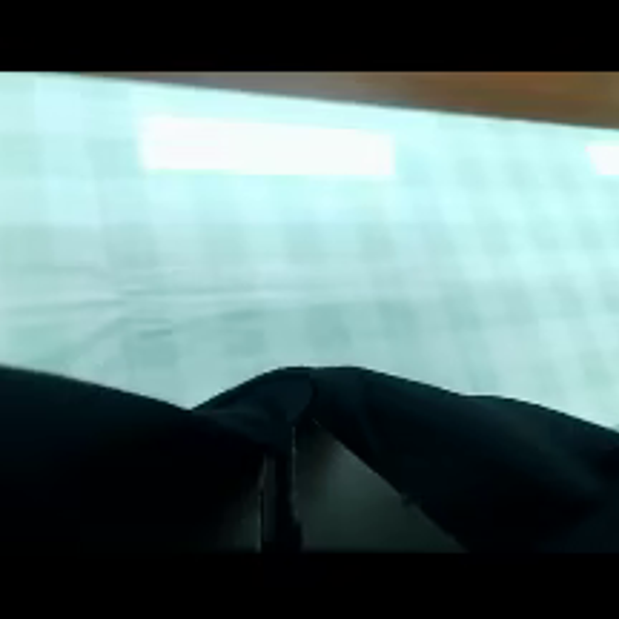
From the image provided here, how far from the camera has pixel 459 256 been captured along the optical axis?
0.699 metres

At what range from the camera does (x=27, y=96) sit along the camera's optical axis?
53.7 cm

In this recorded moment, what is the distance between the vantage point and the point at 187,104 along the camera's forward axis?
2.012 feet

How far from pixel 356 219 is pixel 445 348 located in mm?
146

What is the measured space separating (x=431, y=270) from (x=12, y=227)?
378 mm

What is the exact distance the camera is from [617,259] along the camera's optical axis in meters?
0.823

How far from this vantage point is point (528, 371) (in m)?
0.678

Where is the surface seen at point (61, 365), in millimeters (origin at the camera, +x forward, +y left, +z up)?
(465, 169, -38)

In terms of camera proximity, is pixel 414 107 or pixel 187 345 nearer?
pixel 187 345

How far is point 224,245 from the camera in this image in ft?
1.880

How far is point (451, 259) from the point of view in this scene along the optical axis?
0.691m

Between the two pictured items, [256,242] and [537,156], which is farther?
[537,156]

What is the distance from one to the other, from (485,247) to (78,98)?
41.9 cm

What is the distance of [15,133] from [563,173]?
0.616 m

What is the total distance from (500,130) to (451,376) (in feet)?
1.115

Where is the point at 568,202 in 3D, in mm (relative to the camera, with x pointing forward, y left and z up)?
(820, -304, 126)

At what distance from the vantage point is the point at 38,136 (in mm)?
530

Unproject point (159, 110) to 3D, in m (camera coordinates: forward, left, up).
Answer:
(0.596, 0.130, 0.173)

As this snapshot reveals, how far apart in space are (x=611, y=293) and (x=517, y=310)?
16.0 cm

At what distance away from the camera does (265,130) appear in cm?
64.6

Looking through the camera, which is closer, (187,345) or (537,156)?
(187,345)
